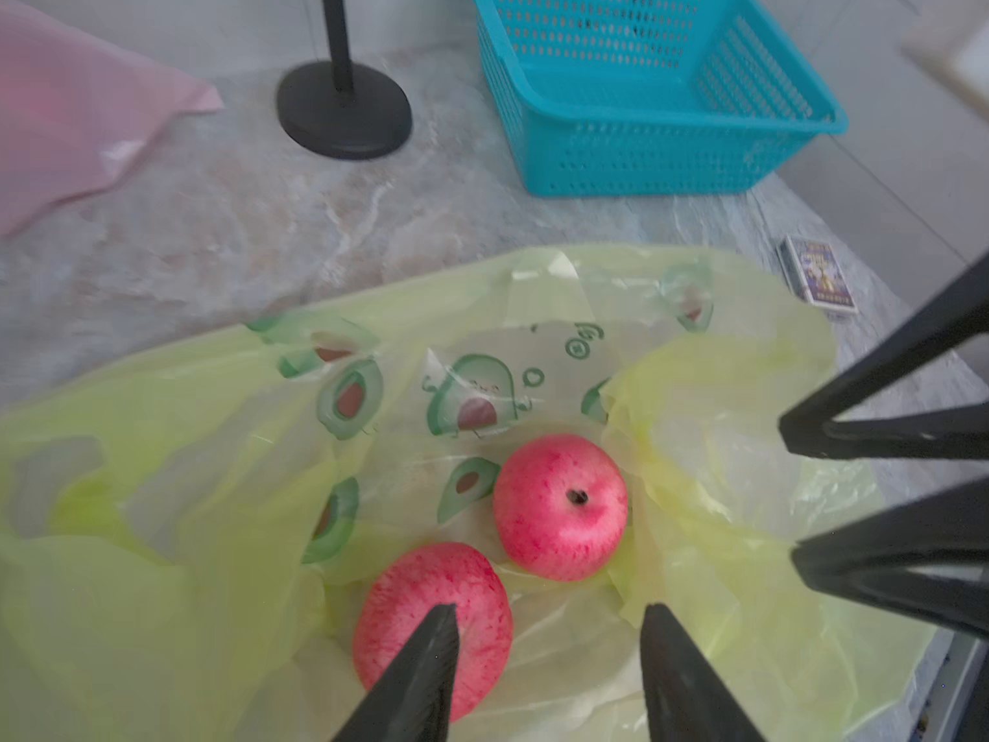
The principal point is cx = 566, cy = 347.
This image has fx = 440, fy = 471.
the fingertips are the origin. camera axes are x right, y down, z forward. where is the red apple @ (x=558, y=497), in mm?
(2, 10, 122)
